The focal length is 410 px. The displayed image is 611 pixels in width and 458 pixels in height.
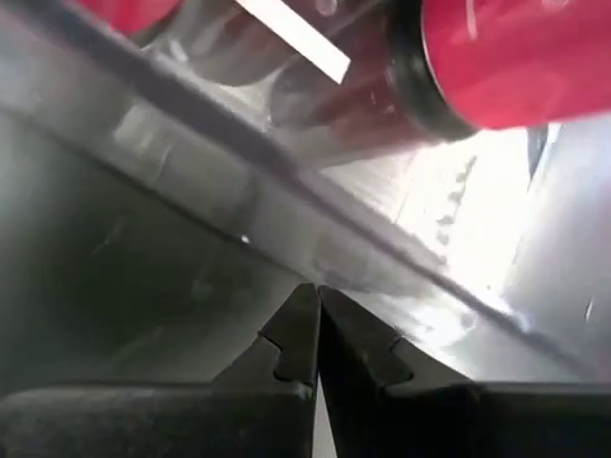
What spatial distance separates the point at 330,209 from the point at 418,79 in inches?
2.44

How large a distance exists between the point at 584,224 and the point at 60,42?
0.23m

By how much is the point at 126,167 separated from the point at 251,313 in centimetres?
5.6

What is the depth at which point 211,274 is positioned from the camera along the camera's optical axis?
0.400ft

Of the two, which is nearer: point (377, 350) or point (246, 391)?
point (246, 391)

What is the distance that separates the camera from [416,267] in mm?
157

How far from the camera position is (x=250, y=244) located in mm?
127

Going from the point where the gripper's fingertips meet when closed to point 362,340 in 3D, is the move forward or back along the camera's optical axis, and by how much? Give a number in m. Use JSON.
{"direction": "back", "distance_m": 0.036}

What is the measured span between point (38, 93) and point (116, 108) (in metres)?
0.02

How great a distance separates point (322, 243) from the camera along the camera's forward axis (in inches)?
5.46

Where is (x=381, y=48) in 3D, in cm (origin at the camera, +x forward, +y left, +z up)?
(15.0, -2.7, 6.4)

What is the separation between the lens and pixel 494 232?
180 mm

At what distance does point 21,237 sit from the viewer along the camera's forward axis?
0.10m

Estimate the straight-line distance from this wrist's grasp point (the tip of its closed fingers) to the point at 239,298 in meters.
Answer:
0.03

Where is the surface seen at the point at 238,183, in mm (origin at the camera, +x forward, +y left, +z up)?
(126, 21, 14)

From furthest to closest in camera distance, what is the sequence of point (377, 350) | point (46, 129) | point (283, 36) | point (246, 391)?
point (283, 36) → point (46, 129) → point (377, 350) → point (246, 391)

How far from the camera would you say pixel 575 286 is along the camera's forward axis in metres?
0.20

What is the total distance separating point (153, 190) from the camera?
115 millimetres

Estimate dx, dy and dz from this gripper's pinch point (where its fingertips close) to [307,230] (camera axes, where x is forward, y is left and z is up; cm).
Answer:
(2.6, 0.2, 1.9)

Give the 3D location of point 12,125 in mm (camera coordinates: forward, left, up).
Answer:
(101, 76, 27)

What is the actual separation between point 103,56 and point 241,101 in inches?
1.59

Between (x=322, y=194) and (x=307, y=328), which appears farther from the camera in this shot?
(x=322, y=194)

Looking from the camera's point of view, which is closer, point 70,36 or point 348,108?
point 70,36

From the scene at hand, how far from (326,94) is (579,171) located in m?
0.14

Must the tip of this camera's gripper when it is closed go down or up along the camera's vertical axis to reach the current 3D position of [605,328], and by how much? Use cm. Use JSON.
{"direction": "down", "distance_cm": 3.1}

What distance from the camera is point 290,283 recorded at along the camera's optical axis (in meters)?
0.13

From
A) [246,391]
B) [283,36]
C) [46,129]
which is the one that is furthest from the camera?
[283,36]
